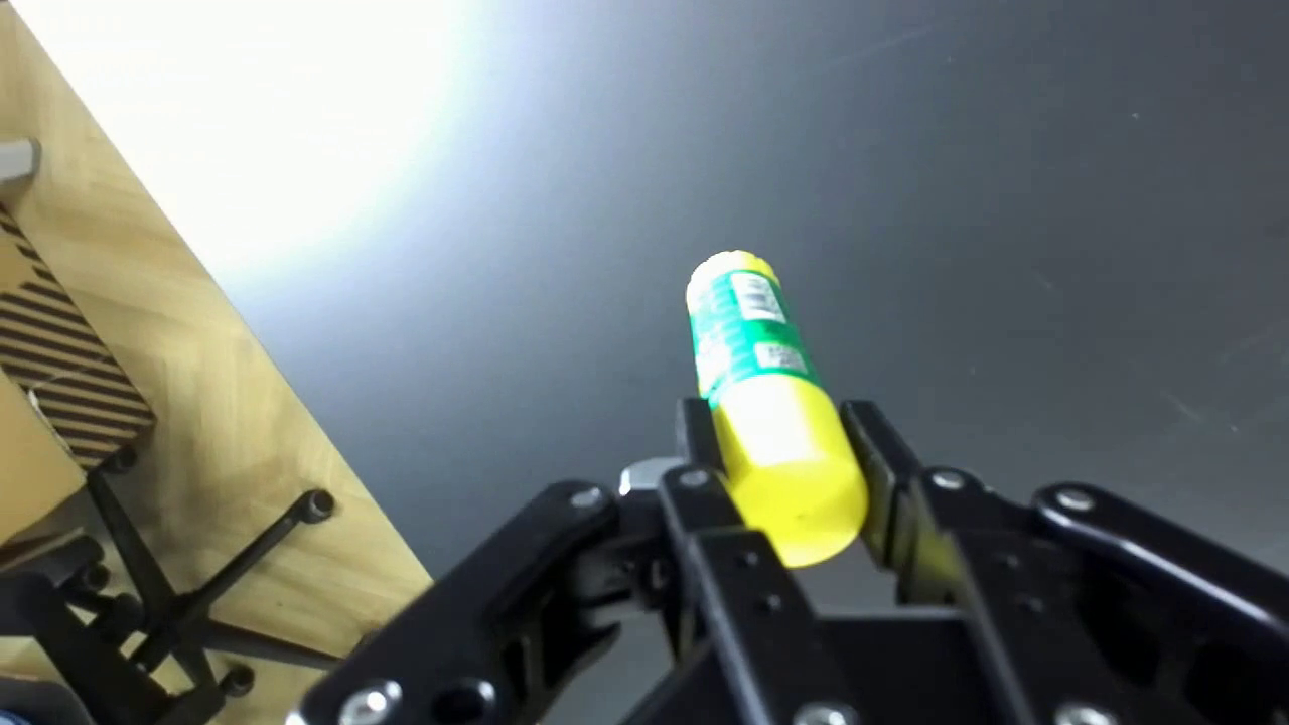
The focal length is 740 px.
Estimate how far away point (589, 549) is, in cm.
11.1
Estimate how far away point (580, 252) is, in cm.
31.7
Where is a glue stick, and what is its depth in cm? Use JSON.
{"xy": [799, 491], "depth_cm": 14.3}
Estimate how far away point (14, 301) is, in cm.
109.5
